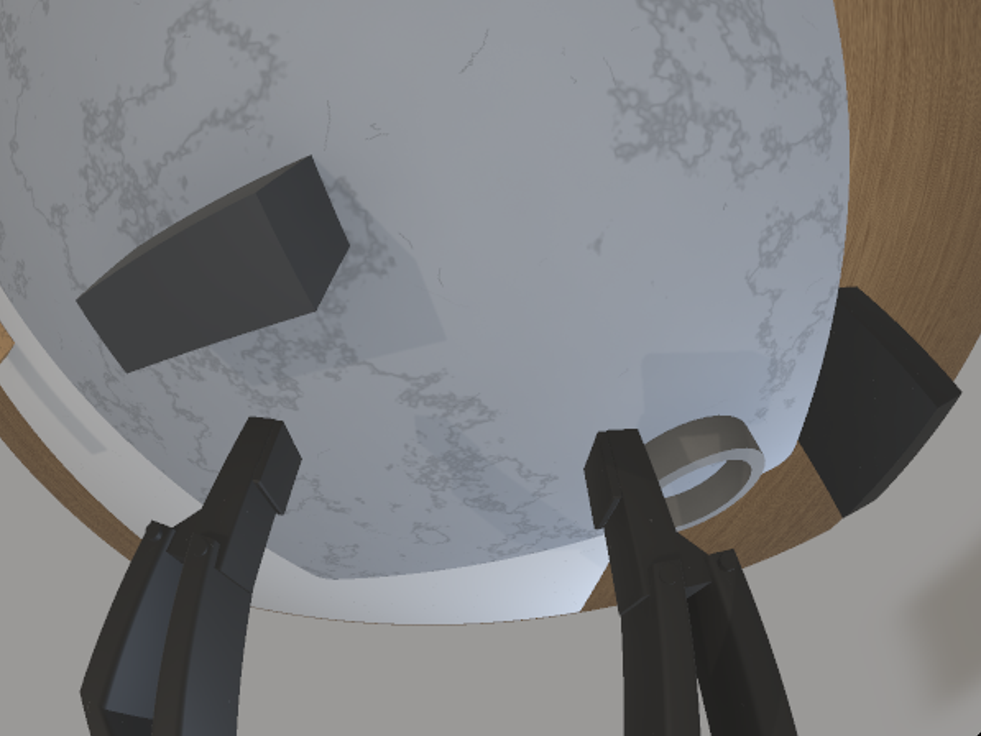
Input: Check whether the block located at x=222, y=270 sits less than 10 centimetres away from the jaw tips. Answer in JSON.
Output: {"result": true}
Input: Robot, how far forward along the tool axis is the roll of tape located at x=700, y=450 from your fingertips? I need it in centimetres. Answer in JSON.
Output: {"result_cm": 3.9}
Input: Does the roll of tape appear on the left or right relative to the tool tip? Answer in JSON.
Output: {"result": "right"}
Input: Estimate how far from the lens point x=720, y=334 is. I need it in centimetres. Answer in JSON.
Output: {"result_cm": 15.6}
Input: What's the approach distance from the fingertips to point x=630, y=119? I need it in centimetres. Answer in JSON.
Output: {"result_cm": 5.8}
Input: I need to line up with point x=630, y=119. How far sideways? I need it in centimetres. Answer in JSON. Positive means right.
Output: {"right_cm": 5.7}
